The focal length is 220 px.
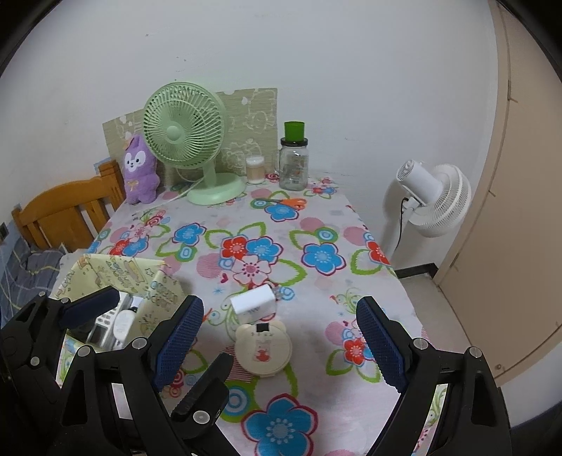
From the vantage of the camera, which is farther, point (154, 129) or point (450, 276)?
point (450, 276)

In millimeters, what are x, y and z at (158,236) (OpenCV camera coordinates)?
(-277, -9, 441)

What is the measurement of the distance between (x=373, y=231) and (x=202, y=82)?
0.877m

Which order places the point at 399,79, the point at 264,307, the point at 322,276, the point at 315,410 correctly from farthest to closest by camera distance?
1. the point at 399,79
2. the point at 322,276
3. the point at 264,307
4. the point at 315,410

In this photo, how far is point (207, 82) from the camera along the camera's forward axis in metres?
0.473

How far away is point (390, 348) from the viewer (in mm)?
71

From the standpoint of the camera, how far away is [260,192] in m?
0.580

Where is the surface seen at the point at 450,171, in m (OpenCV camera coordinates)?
(0.585, -0.237, 0.537)

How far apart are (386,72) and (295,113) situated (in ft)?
1.159

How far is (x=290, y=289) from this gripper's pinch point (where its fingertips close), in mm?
206

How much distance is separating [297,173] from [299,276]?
1.001 ft

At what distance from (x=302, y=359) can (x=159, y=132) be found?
0.495 metres

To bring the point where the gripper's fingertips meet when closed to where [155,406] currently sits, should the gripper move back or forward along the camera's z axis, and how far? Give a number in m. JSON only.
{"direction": "back", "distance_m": 0.088}

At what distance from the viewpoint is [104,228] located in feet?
1.565

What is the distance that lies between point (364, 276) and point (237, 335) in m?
0.225

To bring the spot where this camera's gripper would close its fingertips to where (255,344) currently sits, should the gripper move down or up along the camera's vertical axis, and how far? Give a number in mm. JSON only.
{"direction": "down", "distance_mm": 97}

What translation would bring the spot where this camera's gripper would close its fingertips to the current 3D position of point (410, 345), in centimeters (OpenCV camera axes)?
(5.1, 0.6, -6.2)

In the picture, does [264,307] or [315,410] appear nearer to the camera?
[315,410]

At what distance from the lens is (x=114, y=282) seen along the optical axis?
0.278 meters

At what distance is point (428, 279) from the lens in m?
1.194

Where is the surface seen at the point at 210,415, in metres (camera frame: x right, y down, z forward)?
(-0.029, 0.074, 0.065)

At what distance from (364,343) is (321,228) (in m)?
0.260

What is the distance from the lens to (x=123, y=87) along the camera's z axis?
1.344 feet

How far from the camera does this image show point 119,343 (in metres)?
0.230

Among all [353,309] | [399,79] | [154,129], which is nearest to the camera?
[353,309]

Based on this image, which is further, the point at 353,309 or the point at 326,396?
the point at 353,309

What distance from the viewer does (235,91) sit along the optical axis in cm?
50.5
